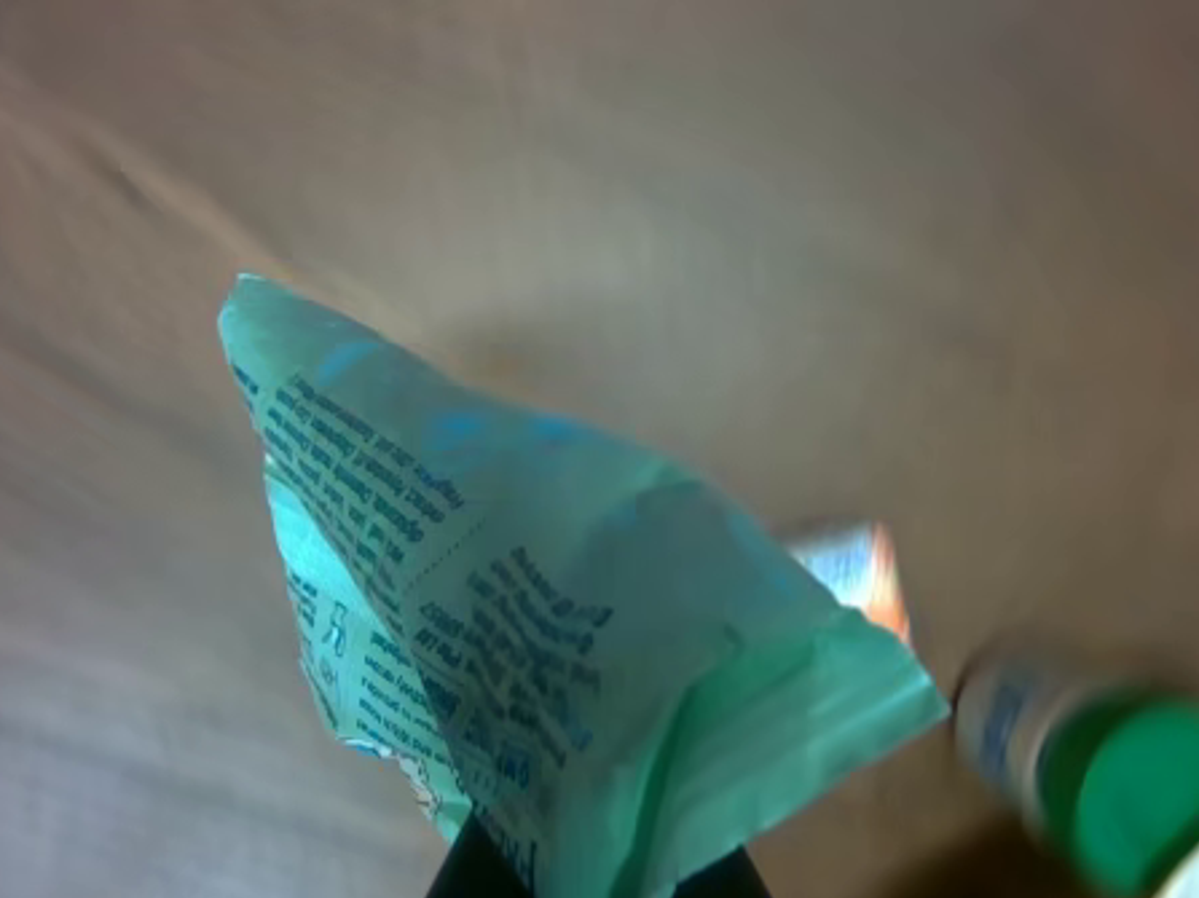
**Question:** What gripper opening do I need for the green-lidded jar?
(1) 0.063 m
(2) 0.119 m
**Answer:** 1

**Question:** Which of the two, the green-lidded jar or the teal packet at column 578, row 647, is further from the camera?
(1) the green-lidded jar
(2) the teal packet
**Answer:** 1

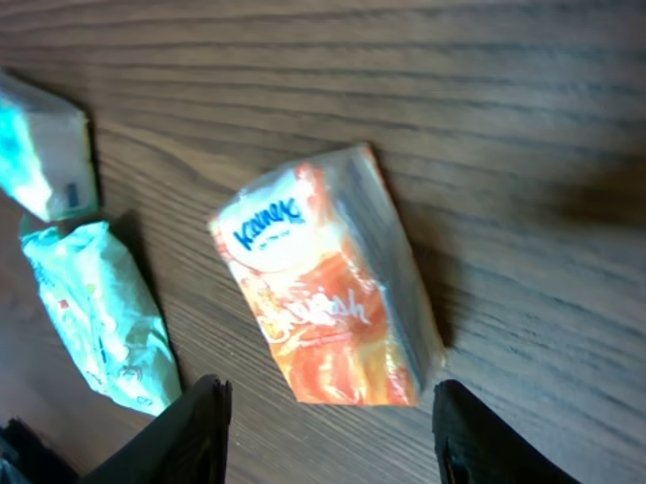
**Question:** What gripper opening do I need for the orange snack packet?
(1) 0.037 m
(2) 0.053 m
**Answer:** 2

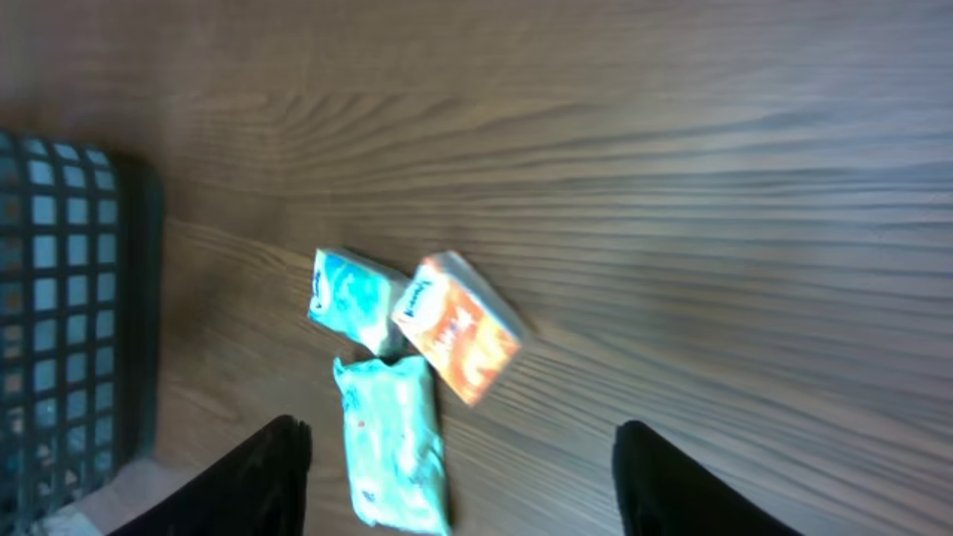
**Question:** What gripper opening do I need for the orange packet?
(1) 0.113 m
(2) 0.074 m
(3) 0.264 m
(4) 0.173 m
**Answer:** 2

